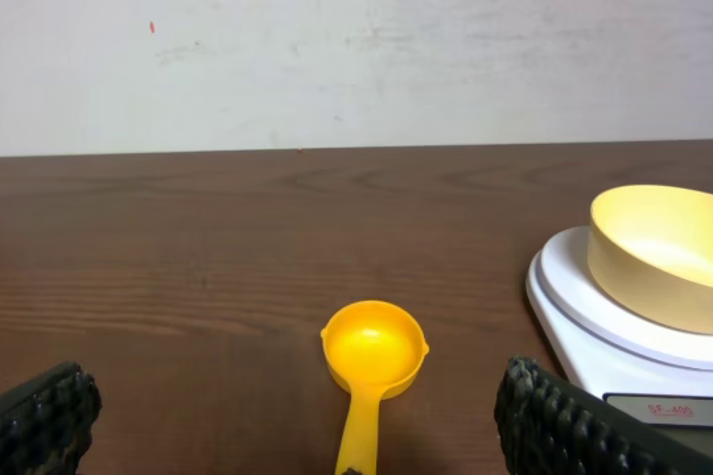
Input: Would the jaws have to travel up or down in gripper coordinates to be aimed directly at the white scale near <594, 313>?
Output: You'd move down.
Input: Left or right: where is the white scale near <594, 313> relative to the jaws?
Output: Right, I think.
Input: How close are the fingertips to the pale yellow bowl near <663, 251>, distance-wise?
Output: 34.3 cm, roughly.
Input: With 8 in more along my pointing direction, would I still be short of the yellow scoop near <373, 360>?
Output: no
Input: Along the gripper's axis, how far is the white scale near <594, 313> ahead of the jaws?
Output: 15.4 cm along the approach axis.
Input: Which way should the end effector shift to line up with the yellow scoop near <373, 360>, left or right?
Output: Right, that's it.
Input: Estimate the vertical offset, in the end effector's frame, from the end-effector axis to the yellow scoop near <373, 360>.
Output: It's 12.5 cm down.
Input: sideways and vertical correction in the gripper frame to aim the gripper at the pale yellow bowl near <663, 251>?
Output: Move 26.5 cm right and 7.3 cm down.
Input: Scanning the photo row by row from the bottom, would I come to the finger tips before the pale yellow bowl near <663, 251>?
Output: Yes.
